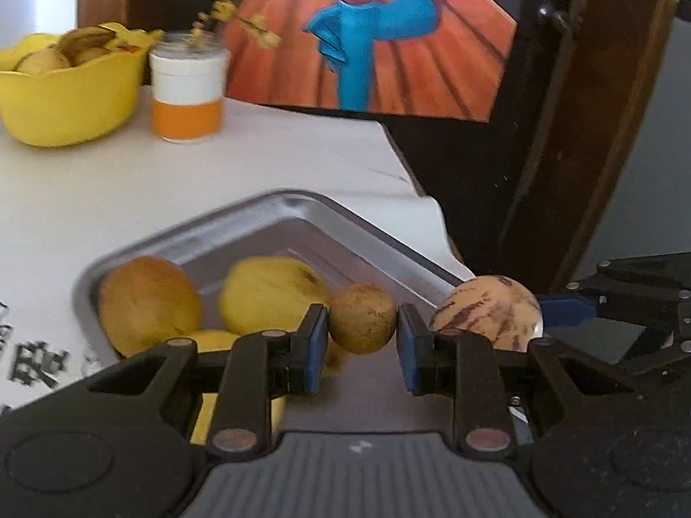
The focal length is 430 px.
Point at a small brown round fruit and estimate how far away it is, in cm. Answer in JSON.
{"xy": [362, 312], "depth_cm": 13.6}
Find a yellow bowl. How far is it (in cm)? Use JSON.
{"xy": [72, 105], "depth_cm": 32.6}
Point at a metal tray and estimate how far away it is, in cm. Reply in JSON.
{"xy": [304, 225], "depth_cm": 31.6}
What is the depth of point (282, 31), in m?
0.710
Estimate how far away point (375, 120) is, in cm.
85.2
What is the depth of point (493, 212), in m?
1.074
